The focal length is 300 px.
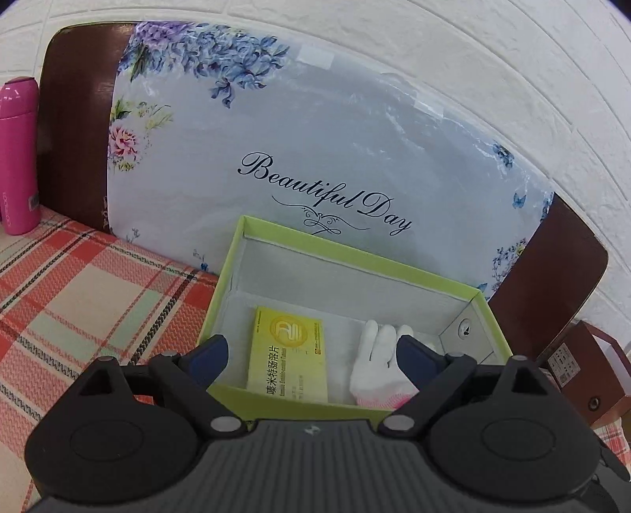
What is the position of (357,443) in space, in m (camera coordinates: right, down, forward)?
(0.010, 0.037, 0.053)

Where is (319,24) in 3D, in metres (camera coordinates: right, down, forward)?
(0.008, -0.218, 0.196)

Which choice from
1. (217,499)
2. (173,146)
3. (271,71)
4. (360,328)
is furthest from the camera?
(360,328)

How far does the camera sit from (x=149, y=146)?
0.241 metres

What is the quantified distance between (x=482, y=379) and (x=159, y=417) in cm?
9.6

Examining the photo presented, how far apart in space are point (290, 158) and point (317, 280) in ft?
0.394

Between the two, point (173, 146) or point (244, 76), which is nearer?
point (244, 76)

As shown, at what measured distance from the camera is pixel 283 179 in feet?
0.856

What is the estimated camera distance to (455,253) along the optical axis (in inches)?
11.44

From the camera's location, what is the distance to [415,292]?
0.302 metres

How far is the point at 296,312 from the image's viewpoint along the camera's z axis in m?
0.303

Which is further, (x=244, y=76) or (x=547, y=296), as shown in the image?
(x=547, y=296)

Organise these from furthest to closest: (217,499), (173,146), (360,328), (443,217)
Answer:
(360,328), (443,217), (173,146), (217,499)

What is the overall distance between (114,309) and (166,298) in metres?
0.055

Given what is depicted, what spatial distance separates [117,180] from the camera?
0.862 feet

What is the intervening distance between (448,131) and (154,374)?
0.904ft

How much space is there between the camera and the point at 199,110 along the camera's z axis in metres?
0.224

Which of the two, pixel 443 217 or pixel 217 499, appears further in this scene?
pixel 443 217

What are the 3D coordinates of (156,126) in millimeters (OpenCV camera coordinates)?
(-148, -135, 230)

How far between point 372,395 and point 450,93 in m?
0.296

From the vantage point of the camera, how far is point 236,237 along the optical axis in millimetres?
225

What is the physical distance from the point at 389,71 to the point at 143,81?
23.0cm

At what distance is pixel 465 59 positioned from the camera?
19.9cm
